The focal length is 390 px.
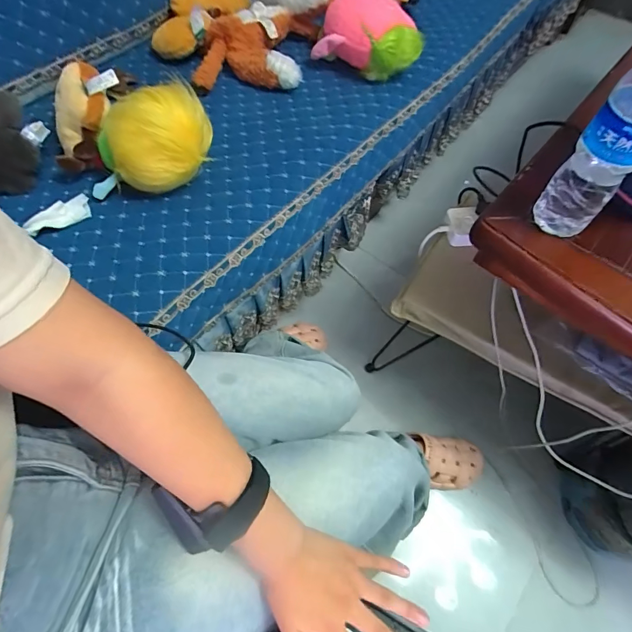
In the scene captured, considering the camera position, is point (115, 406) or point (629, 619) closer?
point (115, 406)

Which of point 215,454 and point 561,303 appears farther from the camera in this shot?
point 561,303

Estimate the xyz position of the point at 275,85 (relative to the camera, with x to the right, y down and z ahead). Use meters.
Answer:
(-0.082, -0.457, 0.765)

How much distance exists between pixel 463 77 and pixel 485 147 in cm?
47.0

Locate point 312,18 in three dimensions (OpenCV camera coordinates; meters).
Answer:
(-0.009, -0.632, 0.824)

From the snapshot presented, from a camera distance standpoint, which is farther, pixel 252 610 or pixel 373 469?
pixel 373 469

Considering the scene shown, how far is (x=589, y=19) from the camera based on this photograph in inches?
62.56

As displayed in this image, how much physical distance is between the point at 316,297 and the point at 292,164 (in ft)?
1.355

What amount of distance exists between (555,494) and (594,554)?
11.4 centimetres

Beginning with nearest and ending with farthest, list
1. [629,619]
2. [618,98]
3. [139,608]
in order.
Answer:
1. [139,608]
2. [618,98]
3. [629,619]

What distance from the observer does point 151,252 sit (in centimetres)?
57.9

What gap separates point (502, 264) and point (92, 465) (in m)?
0.511

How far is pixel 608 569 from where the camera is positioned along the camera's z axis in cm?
74.5

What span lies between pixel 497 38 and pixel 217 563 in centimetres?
128.3

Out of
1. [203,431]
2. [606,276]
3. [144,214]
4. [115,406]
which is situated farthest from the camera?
[144,214]

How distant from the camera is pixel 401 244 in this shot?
113.5 centimetres

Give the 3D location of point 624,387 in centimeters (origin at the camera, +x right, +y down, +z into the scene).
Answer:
(46.5, 10.8, 58.8)

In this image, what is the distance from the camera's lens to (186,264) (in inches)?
22.78

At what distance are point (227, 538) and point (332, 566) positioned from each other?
113mm

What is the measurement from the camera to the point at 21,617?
26.5 centimetres

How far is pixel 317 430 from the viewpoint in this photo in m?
0.506

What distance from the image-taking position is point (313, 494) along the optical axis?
389 mm

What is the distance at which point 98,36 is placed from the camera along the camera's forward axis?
29.68 inches
